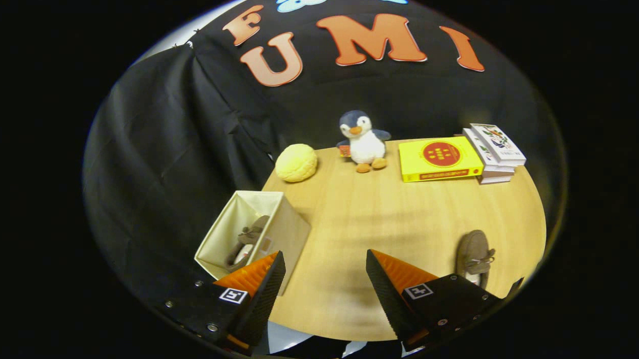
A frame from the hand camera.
How far from the camera would you say the plush penguin @ (362, 141) is? -> The picture puts the plush penguin @ (362, 141) at a depth of 51.0 cm.
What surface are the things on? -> A light wooden tabletop
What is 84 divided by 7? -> 84 divided by 7 is 12.
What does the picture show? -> A gripper's two jaws reach over a wooden table holding a plush penguin, a yellow ball-like object, some boxes or books, a brown shoe, and an open bin with a shoe inside, with large letters on a dark backdrop behind.
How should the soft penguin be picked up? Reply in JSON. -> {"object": "plush penguin", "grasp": "around the body", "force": "gentle"}
